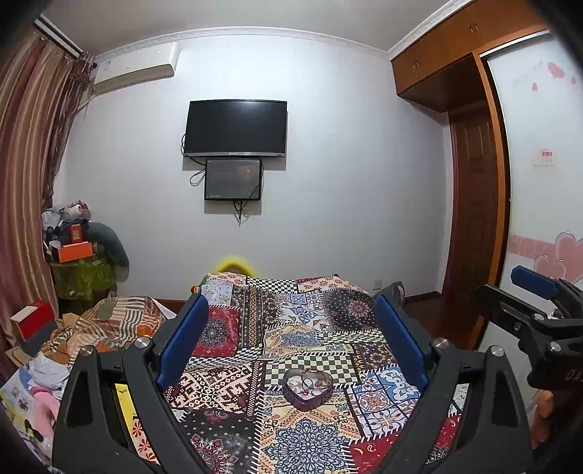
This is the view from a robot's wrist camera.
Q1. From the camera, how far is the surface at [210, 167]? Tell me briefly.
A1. About 1.43m from the camera.

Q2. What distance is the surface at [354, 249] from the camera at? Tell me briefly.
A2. That's 1.80m.

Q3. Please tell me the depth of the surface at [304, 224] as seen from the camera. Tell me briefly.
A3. The camera is 1.69m from the surface at [304, 224].

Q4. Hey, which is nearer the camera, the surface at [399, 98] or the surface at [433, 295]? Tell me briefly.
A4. Pretty sure it's the surface at [399, 98].

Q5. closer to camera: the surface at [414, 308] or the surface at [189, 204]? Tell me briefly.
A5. Going with the surface at [189, 204].

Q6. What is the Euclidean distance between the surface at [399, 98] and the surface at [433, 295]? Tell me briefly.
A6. It's about 2.06m.

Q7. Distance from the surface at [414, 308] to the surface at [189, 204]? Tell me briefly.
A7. I'd say 2.20m.

